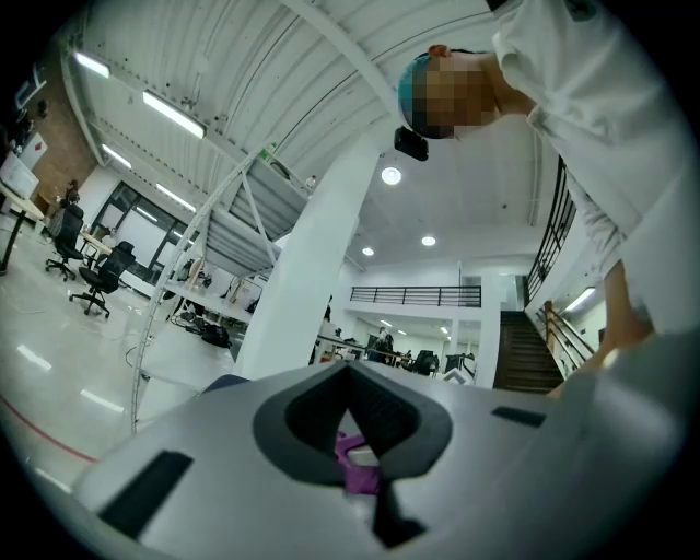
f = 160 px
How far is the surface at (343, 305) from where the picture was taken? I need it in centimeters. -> ~753.5 cm
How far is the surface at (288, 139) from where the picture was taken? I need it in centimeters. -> ~149.6 cm
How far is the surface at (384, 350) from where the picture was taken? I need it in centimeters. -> ~344.3 cm
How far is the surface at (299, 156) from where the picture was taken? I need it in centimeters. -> ~171.0 cm
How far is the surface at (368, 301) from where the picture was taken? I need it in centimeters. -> ~712.6 cm
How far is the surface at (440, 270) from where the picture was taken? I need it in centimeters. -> ~577.0 cm
